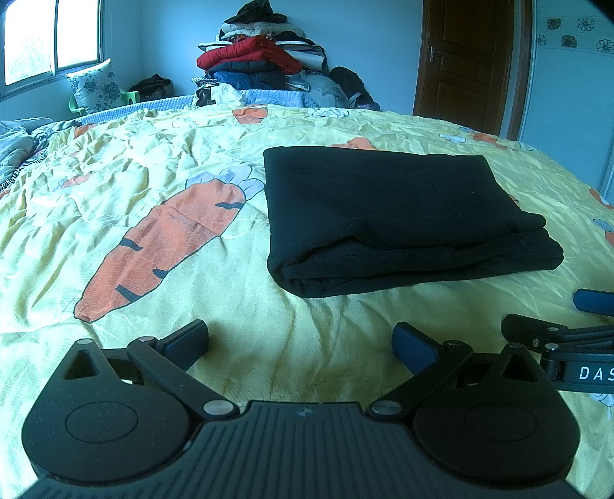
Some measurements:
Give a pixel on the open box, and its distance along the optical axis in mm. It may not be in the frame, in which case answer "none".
none
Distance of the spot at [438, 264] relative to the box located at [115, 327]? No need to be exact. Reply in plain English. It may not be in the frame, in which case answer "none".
none
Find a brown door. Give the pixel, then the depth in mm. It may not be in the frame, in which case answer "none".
[468, 61], 1685 mm
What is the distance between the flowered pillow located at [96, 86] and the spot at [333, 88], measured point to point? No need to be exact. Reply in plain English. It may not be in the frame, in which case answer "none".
The estimated distance from the spot at [333, 88] to the flowered pillow located at [96, 86] is 1789 mm.
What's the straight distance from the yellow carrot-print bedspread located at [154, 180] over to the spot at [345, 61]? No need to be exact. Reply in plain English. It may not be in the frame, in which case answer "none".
The actual distance between the yellow carrot-print bedspread located at [154, 180] and the spot at [345, 61] is close to 2323 mm.
